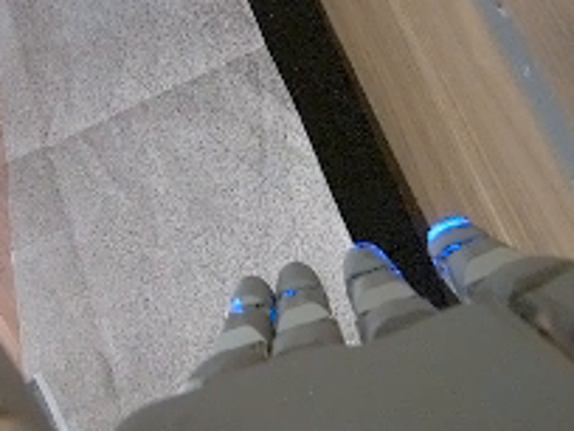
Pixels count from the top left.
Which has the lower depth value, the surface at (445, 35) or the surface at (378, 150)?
surface at (445, 35)

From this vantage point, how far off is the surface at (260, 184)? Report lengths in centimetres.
47.7

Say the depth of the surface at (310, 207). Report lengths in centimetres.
47.2

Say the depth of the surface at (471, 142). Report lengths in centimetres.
35.2

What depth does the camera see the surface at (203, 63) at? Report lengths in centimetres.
50.1

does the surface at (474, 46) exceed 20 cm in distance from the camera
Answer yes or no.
Yes

